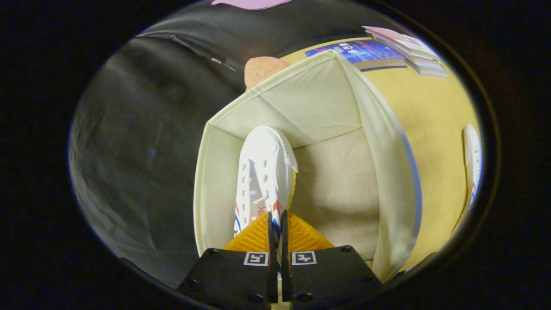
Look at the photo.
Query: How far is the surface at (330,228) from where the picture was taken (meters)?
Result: 0.193m.
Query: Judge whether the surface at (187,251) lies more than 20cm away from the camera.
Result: Yes.
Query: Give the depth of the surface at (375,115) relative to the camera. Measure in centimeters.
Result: 8.9cm.
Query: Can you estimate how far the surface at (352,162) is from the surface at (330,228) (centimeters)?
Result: 12.7cm.
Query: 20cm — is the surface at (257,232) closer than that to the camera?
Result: Yes.
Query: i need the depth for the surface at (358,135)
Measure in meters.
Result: 0.207m.
